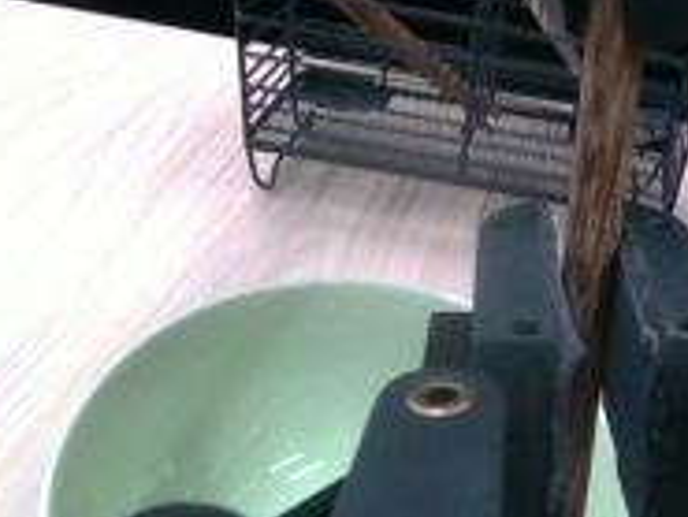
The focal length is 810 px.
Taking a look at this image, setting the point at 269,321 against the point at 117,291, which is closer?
the point at 269,321

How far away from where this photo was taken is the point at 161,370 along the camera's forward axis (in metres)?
0.201

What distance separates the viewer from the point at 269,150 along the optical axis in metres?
0.396

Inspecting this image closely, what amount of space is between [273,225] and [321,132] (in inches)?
2.61

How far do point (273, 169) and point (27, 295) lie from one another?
0.409 ft

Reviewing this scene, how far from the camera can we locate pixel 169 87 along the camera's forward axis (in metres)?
0.496

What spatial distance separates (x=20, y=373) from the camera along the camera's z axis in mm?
313

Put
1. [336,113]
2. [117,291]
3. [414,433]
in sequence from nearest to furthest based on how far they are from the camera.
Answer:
[414,433]
[117,291]
[336,113]

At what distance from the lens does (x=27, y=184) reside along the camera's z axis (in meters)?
0.410

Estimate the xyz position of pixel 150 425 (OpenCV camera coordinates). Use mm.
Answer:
(-43, 38, 199)

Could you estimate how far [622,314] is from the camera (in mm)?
83

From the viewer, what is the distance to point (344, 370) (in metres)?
0.230

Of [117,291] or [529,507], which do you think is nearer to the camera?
[529,507]

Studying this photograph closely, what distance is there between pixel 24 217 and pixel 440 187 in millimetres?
193

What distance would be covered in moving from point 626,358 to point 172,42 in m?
0.510

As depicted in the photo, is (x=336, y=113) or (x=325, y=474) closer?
(x=325, y=474)

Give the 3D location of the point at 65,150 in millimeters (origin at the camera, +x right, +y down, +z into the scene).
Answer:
(-137, -55, 436)

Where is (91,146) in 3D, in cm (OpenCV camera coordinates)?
(-12.6, -5.8, 43.9)

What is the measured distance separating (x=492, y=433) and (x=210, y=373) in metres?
0.157

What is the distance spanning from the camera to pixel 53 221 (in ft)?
1.270

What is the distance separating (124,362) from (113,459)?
2.1 cm

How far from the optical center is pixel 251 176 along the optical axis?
16.62 inches

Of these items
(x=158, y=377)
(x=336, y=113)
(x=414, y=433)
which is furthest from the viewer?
(x=336, y=113)
